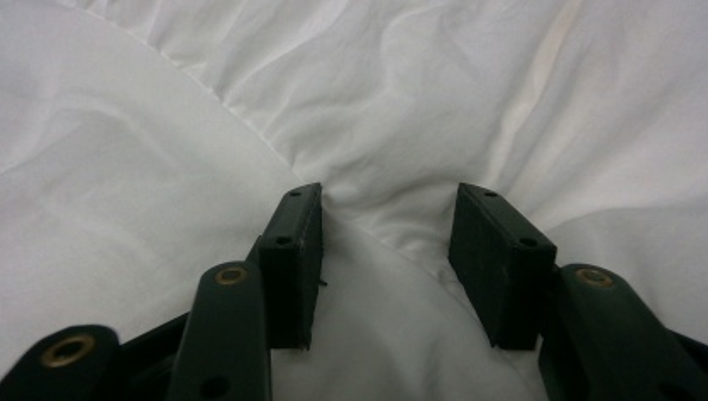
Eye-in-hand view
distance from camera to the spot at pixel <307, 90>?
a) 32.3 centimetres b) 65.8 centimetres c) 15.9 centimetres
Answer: c
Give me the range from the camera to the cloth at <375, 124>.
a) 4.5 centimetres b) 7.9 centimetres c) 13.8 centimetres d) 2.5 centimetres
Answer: c
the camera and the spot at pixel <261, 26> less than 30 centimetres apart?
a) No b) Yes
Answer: b
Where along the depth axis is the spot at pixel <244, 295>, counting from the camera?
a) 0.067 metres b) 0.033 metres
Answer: a
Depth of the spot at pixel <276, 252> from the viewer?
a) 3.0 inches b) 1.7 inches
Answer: a
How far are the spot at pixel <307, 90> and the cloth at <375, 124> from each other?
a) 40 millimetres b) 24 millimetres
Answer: a
